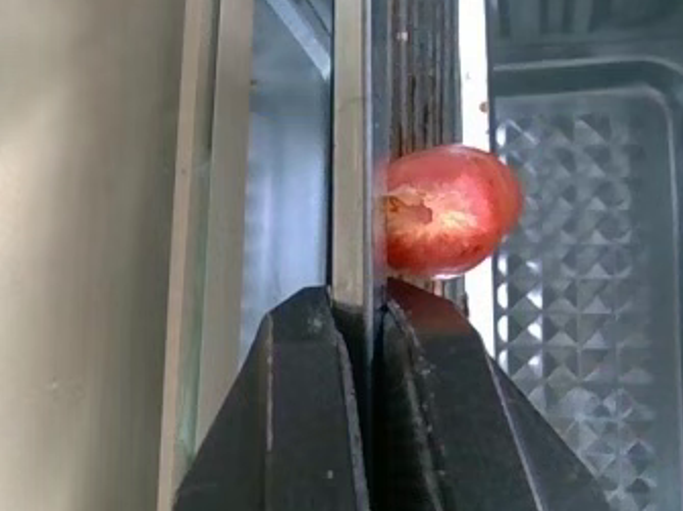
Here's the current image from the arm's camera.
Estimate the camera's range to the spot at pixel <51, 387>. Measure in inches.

8.1 inches

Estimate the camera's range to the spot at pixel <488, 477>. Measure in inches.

2.5 inches

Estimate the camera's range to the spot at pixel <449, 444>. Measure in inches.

2.6 inches

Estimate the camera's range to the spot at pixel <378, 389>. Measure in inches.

3.3 inches

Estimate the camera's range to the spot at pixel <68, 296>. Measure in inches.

8.4 inches

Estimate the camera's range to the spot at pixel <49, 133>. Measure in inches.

8.2 inches

